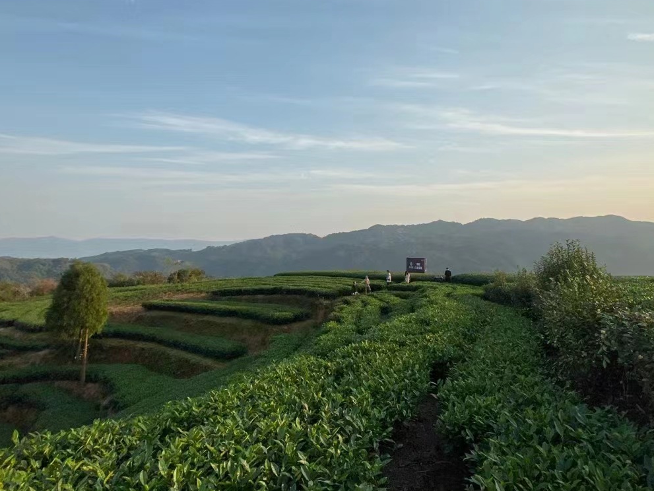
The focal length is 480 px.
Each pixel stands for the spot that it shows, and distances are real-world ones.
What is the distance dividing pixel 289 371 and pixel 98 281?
20340 mm

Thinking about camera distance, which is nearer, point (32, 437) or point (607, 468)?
point (607, 468)

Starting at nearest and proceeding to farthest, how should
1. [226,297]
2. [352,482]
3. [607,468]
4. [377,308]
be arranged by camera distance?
[607,468], [352,482], [377,308], [226,297]

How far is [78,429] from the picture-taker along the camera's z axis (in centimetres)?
645

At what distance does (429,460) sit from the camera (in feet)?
23.7

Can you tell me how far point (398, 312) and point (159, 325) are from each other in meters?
17.0

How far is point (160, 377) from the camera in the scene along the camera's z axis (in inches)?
957

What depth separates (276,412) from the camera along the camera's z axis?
671 cm

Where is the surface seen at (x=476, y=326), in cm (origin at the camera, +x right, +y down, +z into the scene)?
(502, 271, 1559)

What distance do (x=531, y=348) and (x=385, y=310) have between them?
15187 millimetres

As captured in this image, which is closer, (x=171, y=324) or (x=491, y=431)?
(x=491, y=431)

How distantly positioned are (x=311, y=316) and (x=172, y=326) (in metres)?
8.70

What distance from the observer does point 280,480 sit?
4.82 meters

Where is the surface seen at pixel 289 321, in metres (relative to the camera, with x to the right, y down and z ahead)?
(-2.00, 4.31, 28.10)

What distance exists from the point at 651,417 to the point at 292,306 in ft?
86.7

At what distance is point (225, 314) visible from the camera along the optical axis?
3067cm

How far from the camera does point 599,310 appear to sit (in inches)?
312

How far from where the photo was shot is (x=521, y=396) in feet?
22.0

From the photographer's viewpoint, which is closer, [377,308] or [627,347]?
[627,347]

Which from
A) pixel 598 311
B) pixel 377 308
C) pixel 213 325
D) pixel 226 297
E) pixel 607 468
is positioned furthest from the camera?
pixel 226 297

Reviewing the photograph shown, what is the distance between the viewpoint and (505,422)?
570cm

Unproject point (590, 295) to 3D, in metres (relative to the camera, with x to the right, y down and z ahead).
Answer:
(5.55, 1.08, 9.52)

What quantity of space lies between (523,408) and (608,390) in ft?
8.26
